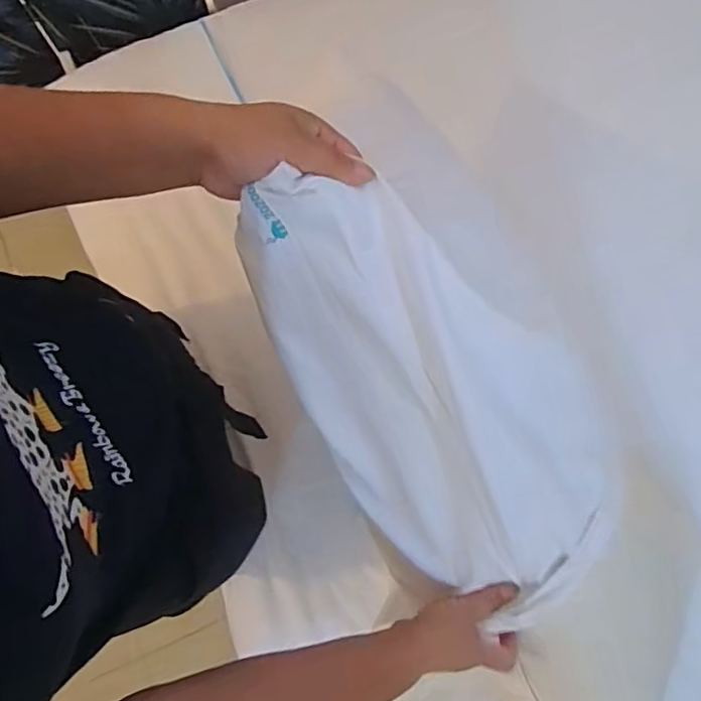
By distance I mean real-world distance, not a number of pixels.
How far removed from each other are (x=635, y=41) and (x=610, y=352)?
1.518 feet

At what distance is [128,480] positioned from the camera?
364 millimetres

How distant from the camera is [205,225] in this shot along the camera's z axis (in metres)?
0.926

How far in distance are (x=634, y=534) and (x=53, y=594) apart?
1.799ft

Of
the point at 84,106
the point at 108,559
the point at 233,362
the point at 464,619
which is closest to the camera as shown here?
the point at 108,559

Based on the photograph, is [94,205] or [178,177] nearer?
[178,177]

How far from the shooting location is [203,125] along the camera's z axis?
1.230ft

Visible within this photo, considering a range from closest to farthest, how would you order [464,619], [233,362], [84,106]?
[84,106] → [464,619] → [233,362]

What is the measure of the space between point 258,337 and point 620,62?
668mm

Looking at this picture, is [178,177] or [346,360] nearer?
[178,177]

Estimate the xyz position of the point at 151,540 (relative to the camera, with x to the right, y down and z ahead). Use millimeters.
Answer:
(-134, 128, 394)

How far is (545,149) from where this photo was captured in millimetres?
938

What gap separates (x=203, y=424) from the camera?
497mm

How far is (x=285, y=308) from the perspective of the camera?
440 millimetres

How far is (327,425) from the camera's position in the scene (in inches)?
19.65

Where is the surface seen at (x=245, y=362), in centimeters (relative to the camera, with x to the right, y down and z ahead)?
(-14.5, 1.6, 80.2)

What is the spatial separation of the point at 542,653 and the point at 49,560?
1.655 feet

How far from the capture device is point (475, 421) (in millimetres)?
540

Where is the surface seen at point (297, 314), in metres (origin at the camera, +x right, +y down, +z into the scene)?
(-0.040, -0.027, 0.440)

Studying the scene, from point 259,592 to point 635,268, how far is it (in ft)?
2.486

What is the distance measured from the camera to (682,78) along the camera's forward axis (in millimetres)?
860

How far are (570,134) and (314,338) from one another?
0.689m
